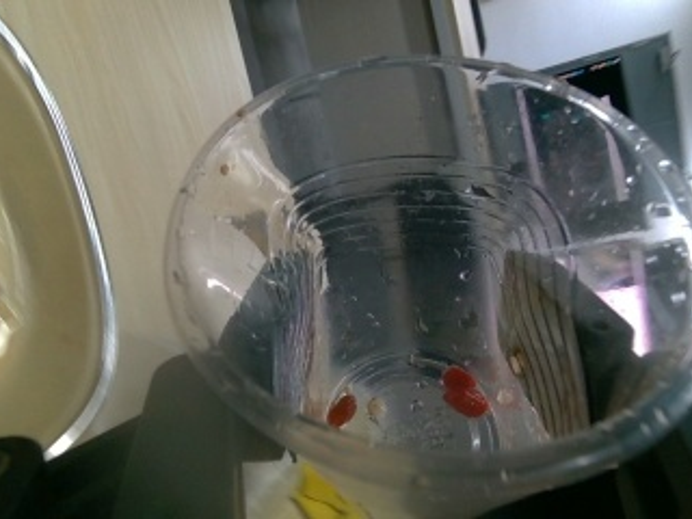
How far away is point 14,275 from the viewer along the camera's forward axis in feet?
0.510

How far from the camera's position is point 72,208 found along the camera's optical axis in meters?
0.156

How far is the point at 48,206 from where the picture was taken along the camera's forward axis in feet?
0.511

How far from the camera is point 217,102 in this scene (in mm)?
438

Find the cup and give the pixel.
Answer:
(444, 282)

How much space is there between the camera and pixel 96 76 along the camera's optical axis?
325 millimetres

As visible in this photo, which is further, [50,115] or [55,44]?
[55,44]

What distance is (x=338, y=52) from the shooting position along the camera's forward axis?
64.10 inches

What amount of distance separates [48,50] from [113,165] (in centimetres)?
7.6

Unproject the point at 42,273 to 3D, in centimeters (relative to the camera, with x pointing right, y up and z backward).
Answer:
(-9.9, -0.5, -15.8)

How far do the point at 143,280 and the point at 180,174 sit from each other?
9.6cm

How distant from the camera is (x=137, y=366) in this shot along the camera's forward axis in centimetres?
31.6

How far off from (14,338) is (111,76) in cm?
24.6

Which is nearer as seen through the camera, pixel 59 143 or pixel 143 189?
pixel 59 143

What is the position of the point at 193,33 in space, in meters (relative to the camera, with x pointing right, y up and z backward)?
(-0.136, 0.202, -0.424)

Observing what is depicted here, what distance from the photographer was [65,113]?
300 mm

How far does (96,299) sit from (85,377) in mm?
25

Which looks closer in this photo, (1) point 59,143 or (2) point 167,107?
(1) point 59,143
